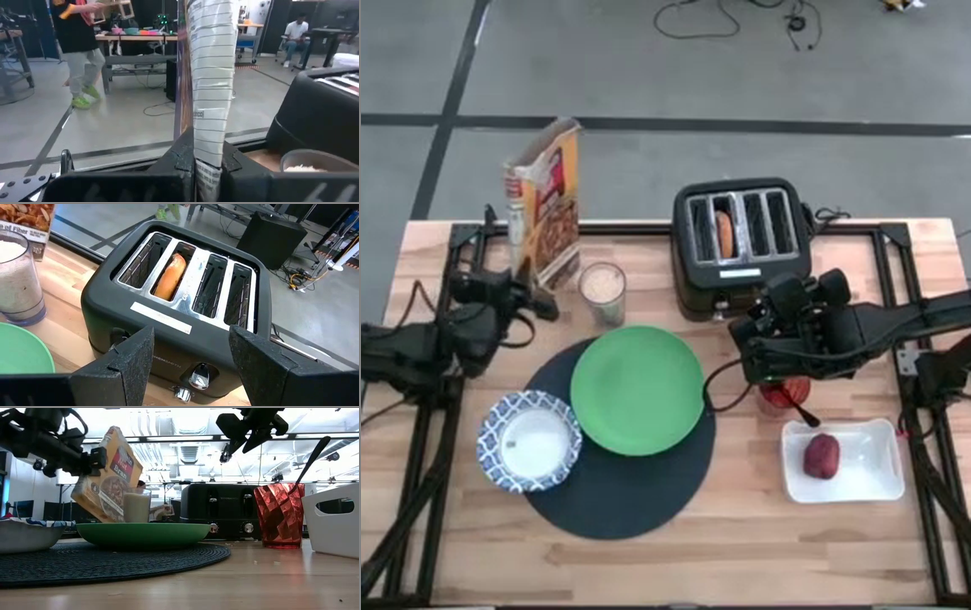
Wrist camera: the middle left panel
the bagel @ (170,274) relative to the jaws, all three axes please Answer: 1.0 in to the left; 0.1 in up; 6.4 in forward
